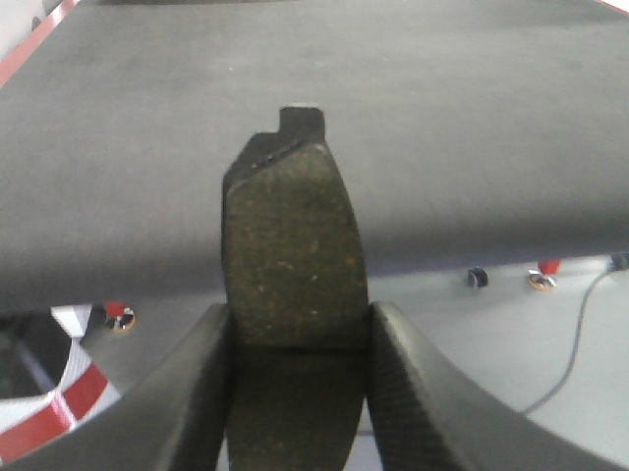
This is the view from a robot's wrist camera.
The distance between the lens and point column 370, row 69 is 83.2 cm.
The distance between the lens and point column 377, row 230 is 51.6 cm.
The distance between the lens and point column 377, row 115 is 70.0 cm.
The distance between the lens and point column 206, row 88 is 78.1 cm.
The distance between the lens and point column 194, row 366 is 8.6 cm.
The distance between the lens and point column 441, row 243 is 51.6 cm.
